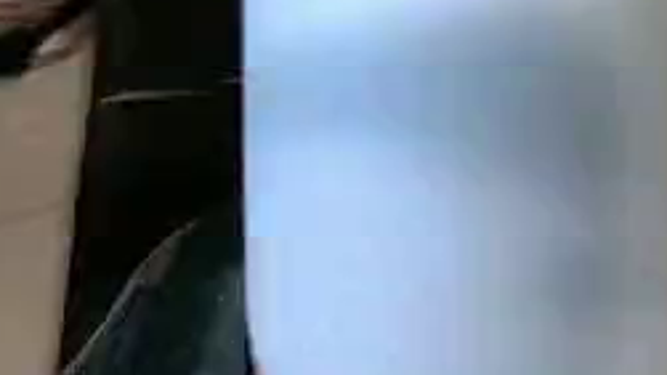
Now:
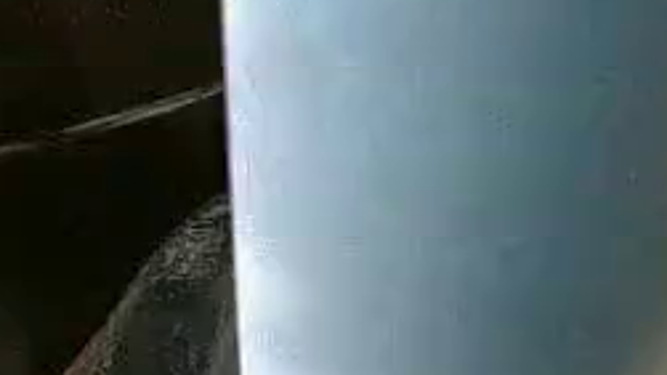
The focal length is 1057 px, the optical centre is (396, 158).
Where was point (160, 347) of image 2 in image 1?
on the gripper
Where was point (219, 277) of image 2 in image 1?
on the gripper
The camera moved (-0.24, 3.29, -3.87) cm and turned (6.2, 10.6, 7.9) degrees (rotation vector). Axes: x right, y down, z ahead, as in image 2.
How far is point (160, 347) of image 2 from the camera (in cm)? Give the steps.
Same point in image 1: it moves with the camera, so can't triangulate
Depth ≈ 7.3 cm
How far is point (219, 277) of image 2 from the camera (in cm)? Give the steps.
Same point in image 1: it moves with the camera, so can't triangulate
Depth ≈ 7.9 cm
